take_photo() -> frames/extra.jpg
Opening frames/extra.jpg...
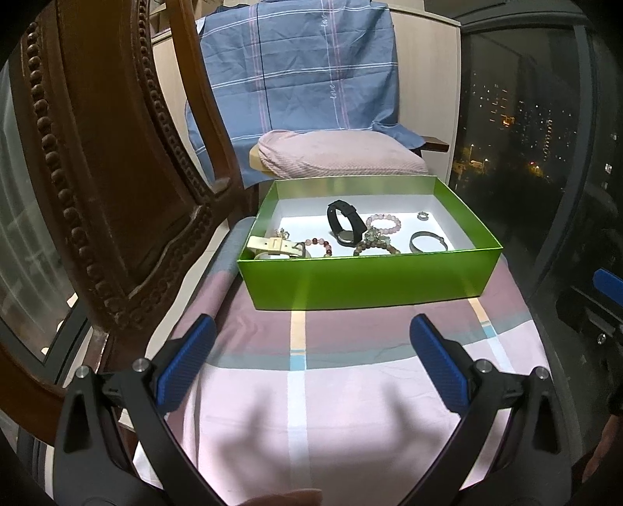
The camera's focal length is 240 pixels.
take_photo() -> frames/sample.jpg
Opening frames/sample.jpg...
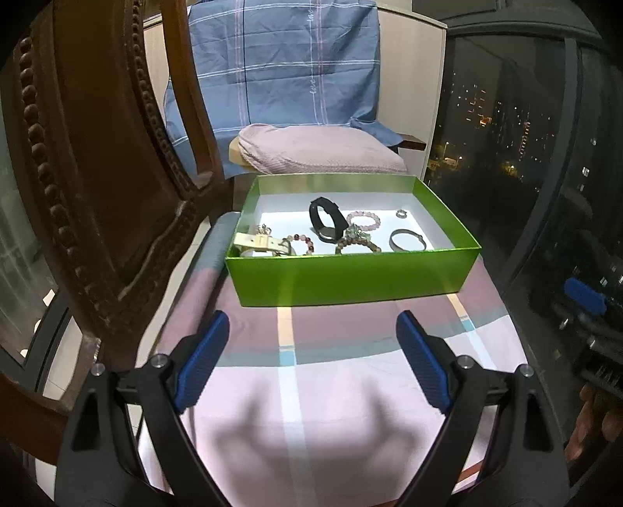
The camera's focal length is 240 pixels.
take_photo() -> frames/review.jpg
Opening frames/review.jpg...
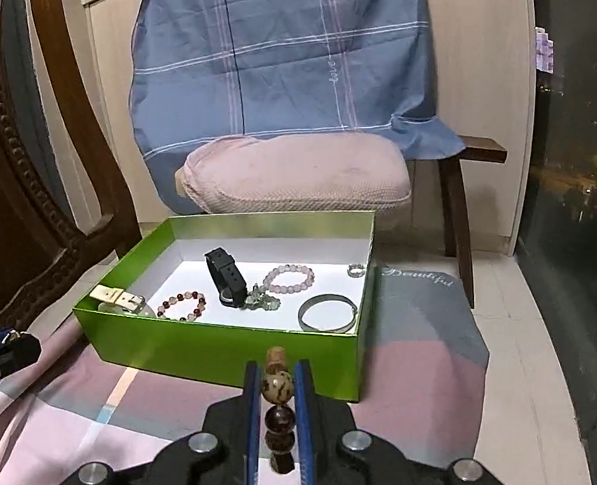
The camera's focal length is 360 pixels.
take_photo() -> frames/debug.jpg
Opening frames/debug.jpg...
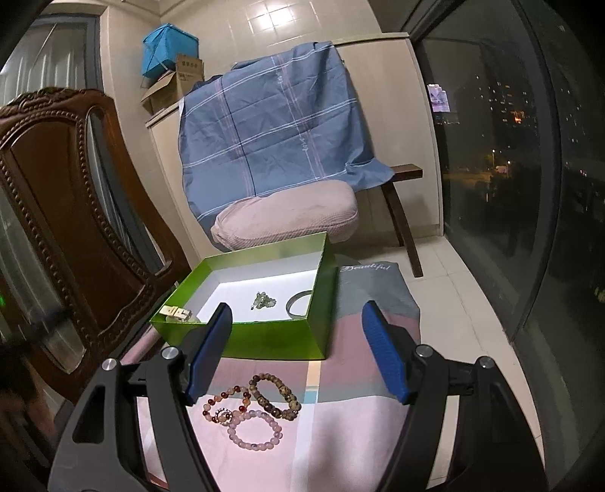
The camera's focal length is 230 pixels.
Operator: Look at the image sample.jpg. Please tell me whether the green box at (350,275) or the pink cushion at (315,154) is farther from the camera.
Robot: It would be the pink cushion.
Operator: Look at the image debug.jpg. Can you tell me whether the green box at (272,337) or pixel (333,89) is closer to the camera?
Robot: The green box at (272,337) is nearer the lens.
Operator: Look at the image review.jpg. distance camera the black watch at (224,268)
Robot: Its depth is about 15.0 inches.
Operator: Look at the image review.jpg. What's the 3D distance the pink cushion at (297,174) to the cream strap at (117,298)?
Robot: Around 12.7 inches, point to point.
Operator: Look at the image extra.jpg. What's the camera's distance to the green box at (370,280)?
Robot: The green box at (370,280) sits about 8.7 inches away.
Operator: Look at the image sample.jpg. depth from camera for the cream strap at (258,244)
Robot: 9.5 inches or so.
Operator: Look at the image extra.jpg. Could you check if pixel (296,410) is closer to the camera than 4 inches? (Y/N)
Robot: N
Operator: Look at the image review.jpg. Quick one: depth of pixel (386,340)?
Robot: I'd say 12.6 inches.
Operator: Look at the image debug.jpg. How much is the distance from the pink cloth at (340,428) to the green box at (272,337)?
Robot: Close to 5.0 inches.
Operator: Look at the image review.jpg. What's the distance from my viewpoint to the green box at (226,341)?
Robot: Maybe 10.4 inches.
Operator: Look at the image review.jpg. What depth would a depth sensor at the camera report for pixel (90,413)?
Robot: Close to 10.6 inches.
